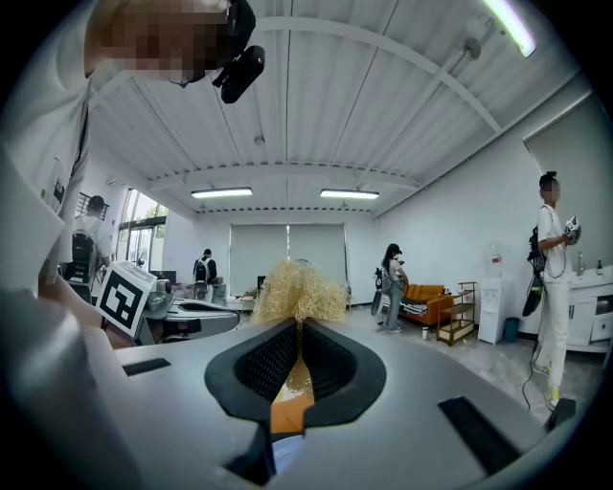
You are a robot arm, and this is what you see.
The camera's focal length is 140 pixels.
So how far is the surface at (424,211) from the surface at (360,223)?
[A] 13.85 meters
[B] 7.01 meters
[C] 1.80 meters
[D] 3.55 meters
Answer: C
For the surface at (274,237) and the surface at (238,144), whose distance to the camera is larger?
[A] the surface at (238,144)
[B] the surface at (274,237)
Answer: B
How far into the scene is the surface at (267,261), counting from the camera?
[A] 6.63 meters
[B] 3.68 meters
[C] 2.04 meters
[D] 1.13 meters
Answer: B
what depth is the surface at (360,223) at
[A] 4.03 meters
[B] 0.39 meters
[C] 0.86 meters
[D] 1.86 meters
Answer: A
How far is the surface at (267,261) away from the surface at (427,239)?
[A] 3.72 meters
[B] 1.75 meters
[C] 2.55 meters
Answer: A
